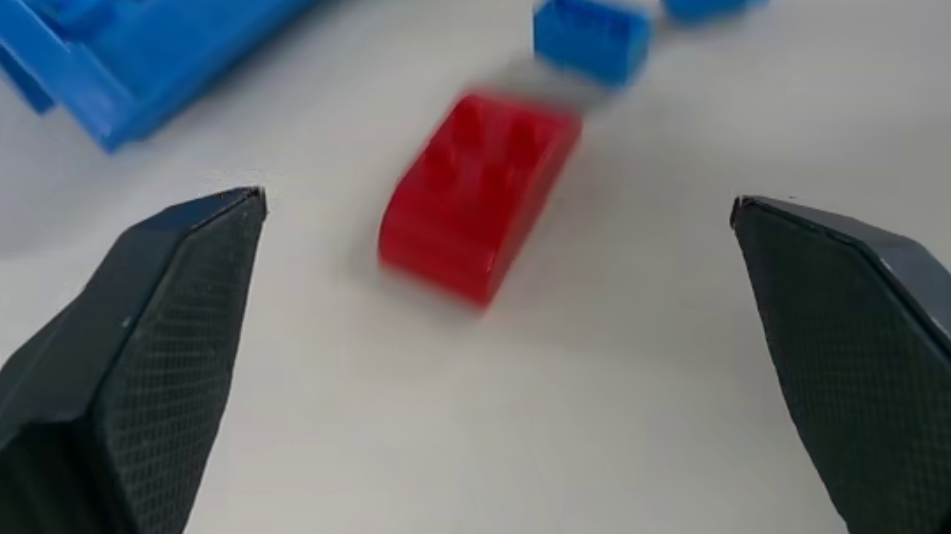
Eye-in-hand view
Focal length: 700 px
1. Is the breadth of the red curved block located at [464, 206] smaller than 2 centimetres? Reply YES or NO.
NO
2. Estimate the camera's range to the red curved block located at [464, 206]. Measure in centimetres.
Approximately 17.5 centimetres
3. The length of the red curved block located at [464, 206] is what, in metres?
Approximately 0.055 metres
